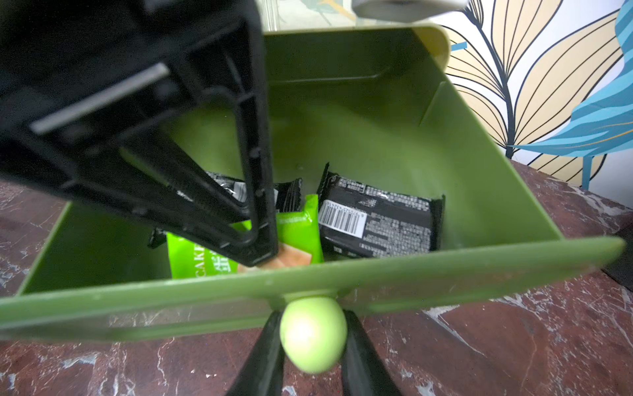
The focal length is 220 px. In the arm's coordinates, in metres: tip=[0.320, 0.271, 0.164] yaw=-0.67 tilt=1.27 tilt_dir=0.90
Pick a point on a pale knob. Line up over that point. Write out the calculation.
Pale knob: pixel (312, 343)
Where the gripper would land: (312, 322)
Offset right in the picture: about 0.000 m
Offset up in the picture: about -0.015 m
Picture right, in the arm's axes = (cos(yaw), sin(yaw)) = (cos(-0.67), sin(-0.67)) = (0.784, -0.621)
Picture up, in the arm's axes = (-sin(yaw), cos(yaw)) = (0.621, 0.784)
Move = offset right * picture right + offset up * picture up = 0.000 * (0.784, -0.621) + (-0.015) * (0.621, 0.784) = (-0.009, -0.012) m
Goal = tip + move = (0.320, 0.271) + (-0.009, -0.012) = (0.311, 0.259) m
Length of the move = sqrt((-0.009)^2 + (-0.012)^2) = 0.015 m
Lined up to begin with (within 0.02 m)? 0.015 < 0.02, so yes
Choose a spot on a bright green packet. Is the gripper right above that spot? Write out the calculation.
Bright green packet: pixel (301, 228)
Where the gripper would land: (312, 322)
Offset right in the picture: about -0.006 m
Offset up in the picture: about 0.031 m
Picture right, in the arm's axes = (cos(yaw), sin(yaw)) = (cos(-0.67), sin(-0.67)) = (0.784, -0.621)
Picture up, in the arm's axes = (-sin(yaw), cos(yaw)) = (0.621, 0.784)
Move = offset right * picture right + offset up * picture up = -0.006 * (0.784, -0.621) + 0.031 * (0.621, 0.784) = (0.015, 0.028) m
Goal = tip + move = (0.320, 0.271) + (0.015, 0.028) = (0.335, 0.299) m
Length of the move = sqrt(0.015^2 + 0.028^2) = 0.032 m
Lined up (within 0.02 m)? 0.032 >= 0.02, so no
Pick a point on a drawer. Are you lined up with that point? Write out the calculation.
Drawer: pixel (479, 179)
Where the gripper would land: (312, 322)
Offset right in the picture: about 0.091 m
Offset up in the picture: about 0.062 m
Picture right, in the arm's axes = (cos(yaw), sin(yaw)) = (cos(-0.67), sin(-0.67)) = (0.784, -0.621)
Picture up, in the arm's axes = (-sin(yaw), cos(yaw)) = (0.621, 0.784)
Move = offset right * picture right + offset up * picture up = 0.091 * (0.784, -0.621) + 0.062 * (0.621, 0.784) = (0.110, -0.008) m
Goal = tip + move = (0.320, 0.271) + (0.110, -0.008) = (0.430, 0.263) m
Length of the move = sqrt(0.110^2 + (-0.008)^2) = 0.110 m
Lined up (within 0.02 m)? 0.110 >= 0.02, so no
